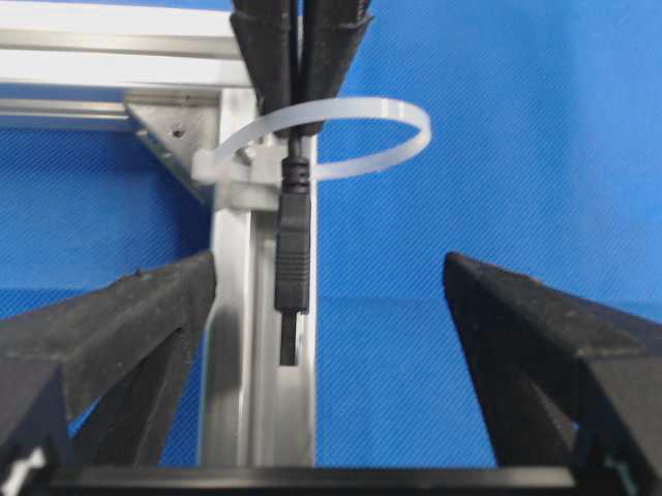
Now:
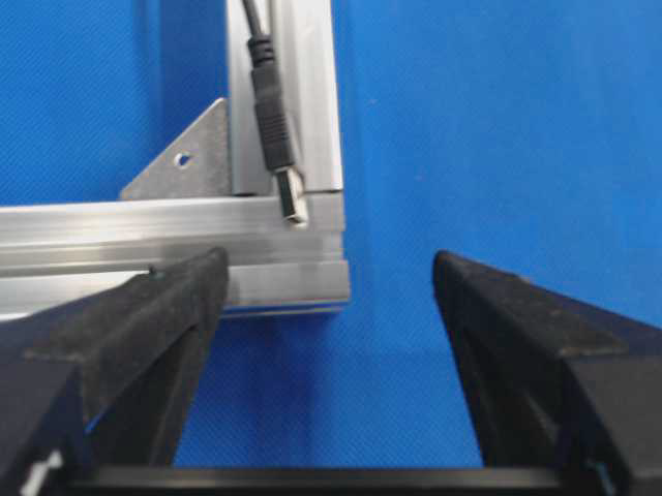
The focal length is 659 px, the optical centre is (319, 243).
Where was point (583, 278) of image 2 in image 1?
out of view
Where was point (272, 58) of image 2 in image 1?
moved
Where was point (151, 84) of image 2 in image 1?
out of view
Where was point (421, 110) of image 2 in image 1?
out of view
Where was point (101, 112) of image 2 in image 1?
out of view
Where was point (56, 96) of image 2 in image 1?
out of view
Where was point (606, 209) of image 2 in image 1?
out of view
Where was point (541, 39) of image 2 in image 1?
out of view
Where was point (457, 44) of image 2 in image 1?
out of view
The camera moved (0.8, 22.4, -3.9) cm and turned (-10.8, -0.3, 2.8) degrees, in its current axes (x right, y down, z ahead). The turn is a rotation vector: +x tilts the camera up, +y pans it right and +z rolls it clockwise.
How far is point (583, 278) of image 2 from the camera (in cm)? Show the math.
Match in image 1: out of view, so can't triangulate
Depth by eye ~ 20.4 cm
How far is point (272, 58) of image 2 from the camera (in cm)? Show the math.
Match in image 1: it moved, so can't triangulate
Depth by eye ~ 17.0 cm
